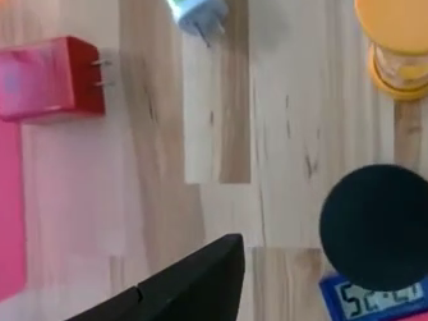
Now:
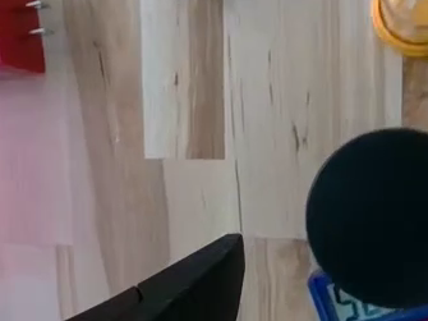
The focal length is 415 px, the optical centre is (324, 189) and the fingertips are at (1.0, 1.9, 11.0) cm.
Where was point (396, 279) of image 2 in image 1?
[381, 271]
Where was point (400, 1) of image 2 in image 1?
[388, 63]
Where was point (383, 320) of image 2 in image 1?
[382, 315]
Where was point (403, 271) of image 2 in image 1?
[385, 265]
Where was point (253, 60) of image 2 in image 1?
[274, 103]
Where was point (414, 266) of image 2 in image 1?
[393, 261]
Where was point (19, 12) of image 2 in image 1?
[86, 68]
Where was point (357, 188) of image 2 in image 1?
[353, 208]
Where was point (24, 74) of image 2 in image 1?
[89, 116]
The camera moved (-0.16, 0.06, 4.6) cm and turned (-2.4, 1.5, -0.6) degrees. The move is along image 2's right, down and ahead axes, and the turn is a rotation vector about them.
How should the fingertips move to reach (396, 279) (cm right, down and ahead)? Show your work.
In image 1: (381, 271)
Lens distortion: small
With the camera's turn undone = (381, 271) rotated by (2.4, -1.5, 0.6) degrees = (369, 253)
Disparity in x = 369 - 396 = -27 px
Pixels from centre = 369 - 324 = 45 px
Depth = (focal length * move right - pixels from centre * move ahead) / disparity = (415 * (-0.16) - 45 * 4.6) / (-27) = (-66.4 - 207) / (-27) = -273.4 / (-27) = 10.1 cm
Right of the camera = (x - centre x) * depth / focal length = (396 - 324) * 10.1 / 415 = 1.8 cm
Down from the camera = (y - centre y) * depth / focal length = (279 - 189) * 10.1 / 415 = 2.2 cm
Offset = (right, down, depth) - fingertips = (1.8, 2.2, 10.1) - (1.0, 1.9, 11.0) = (0.8, 0.3, -0.9) cm
Between the fingers? yes
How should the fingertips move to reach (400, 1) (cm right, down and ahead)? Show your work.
In image 1: (388, 63)
Lens distortion: small
With the camera's turn undone = (388, 63) rotated by (2.4, -1.5, 0.6) degrees = (379, 45)
Disparity in y = 45 - 1 = 44 px
Pixels from centre = 45 - 189 = -144 px
Depth = (focal length * move down - pixels from centre * move ahead) / disparity = (415 * 0.06 - (-144) * 4.6) / 44 = (24.9 - (-662.4)) / 44 = 687.3 / 44 = 15.6 cm
Right of the camera = (x - centre x) * depth / focal length = (400 - 324) * 15.6 / 415 = 2.9 cm
Down from the camera = (y - centre y) * depth / focal length = (1 - 189) * 15.6 / 415 = -7.1 cm
Offset = (right, down, depth) - fingertips = (2.9, -7.1, 15.6) - (1.0, 1.9, 11.0) = (1.9, -9.0, 4.6) cm
Between the fingers? no
